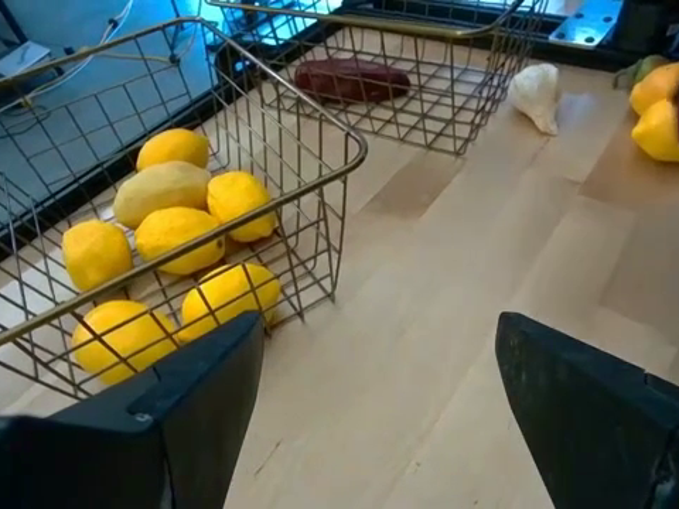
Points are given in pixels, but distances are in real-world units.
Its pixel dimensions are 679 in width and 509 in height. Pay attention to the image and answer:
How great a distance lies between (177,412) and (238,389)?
2.4cm

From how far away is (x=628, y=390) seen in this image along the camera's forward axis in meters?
0.07

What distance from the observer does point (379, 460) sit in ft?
0.82

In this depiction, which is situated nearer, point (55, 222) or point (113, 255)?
point (113, 255)

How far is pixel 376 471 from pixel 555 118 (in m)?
0.37

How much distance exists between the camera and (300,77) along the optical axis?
51.2 centimetres

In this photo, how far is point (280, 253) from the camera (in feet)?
1.20

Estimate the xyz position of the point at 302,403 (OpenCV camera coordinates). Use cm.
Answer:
(-2.3, 9.1, 27.9)

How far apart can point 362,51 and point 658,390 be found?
1.951 feet

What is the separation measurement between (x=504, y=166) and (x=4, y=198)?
0.49 metres

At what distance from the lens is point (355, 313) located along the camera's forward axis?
1.048ft

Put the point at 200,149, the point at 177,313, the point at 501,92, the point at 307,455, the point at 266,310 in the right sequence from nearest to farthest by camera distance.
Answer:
1. the point at 307,455
2. the point at 266,310
3. the point at 177,313
4. the point at 200,149
5. the point at 501,92

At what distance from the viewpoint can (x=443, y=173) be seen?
409 mm

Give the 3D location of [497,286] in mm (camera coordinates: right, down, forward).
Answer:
(110, 22, 321)

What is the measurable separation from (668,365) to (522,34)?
15.68 inches

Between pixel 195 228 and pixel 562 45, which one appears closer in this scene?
pixel 195 228

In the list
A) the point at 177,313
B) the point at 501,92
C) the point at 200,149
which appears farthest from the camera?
the point at 501,92

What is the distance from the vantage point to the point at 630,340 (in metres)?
0.28

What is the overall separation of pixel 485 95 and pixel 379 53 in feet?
0.55

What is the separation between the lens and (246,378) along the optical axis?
0.304ft

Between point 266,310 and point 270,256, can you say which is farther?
point 270,256

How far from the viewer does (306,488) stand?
0.25m

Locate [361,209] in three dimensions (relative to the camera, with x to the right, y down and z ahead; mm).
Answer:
(18, -38, 390)
